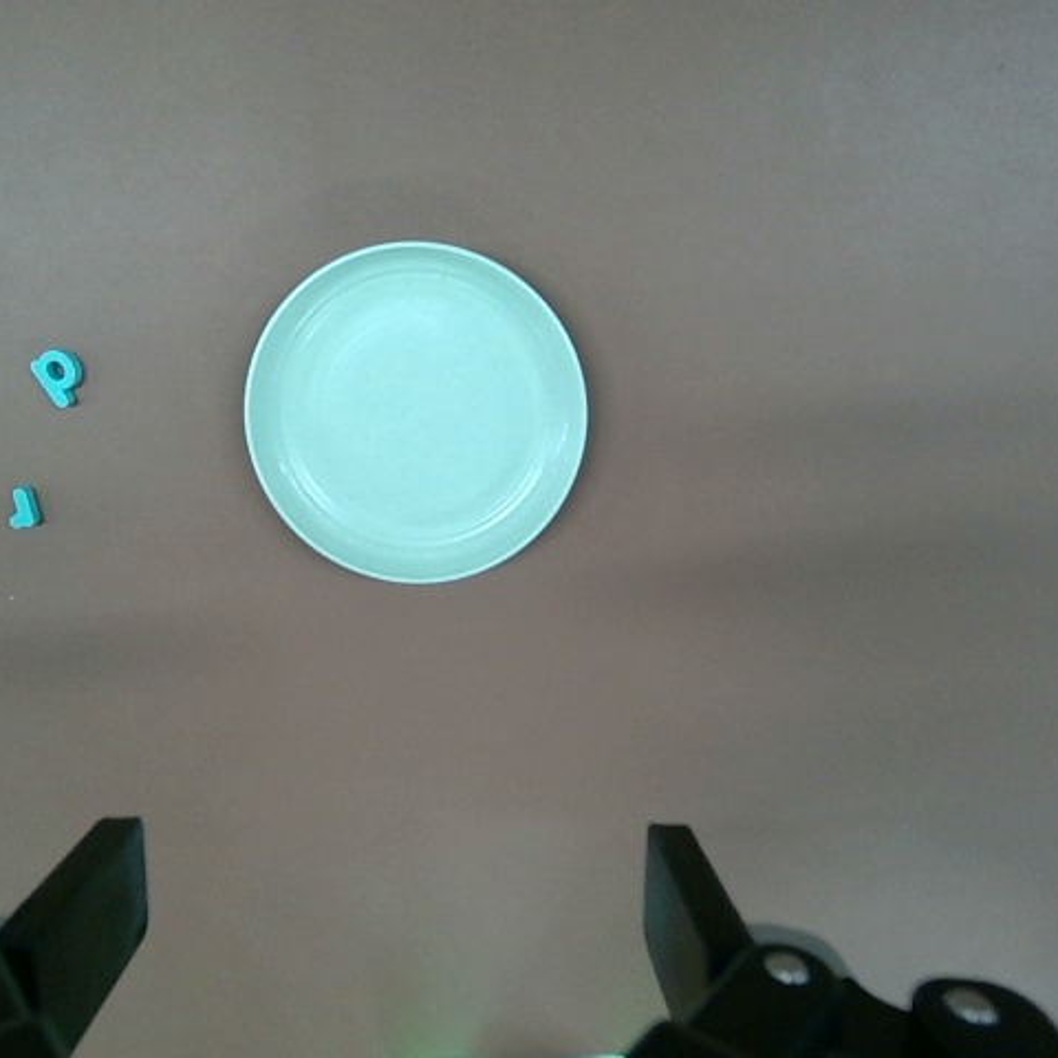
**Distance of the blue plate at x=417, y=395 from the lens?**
51.0cm

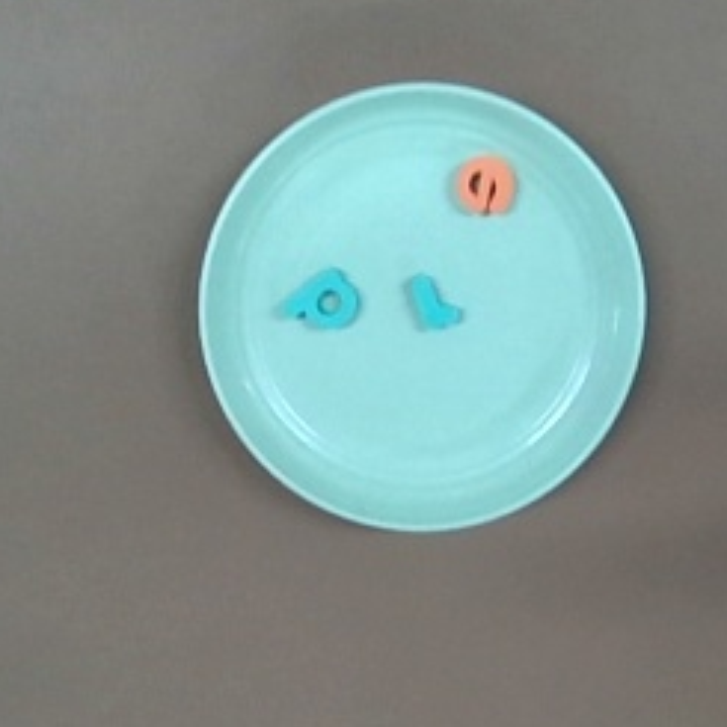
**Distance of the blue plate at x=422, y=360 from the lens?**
53.6cm

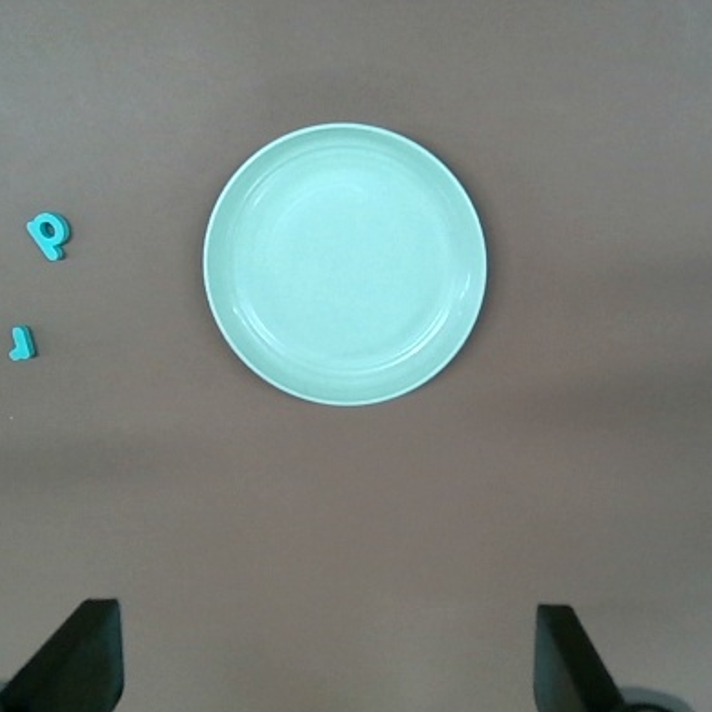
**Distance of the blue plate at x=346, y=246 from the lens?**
50.9cm

